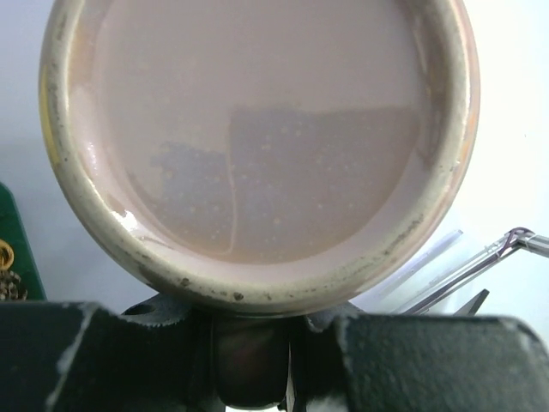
The surface at column 540, row 103 is at a depth of 854 millimetres.
The distance between the camera and the surface at column 236, row 243 comes out to 81 millimetres.
Between the surface at column 39, row 289 and the surface at column 455, row 82, the nearer to the camera turns out to be the surface at column 455, row 82.
The camera sees the surface at column 99, row 63 at a depth of 81 millimetres.
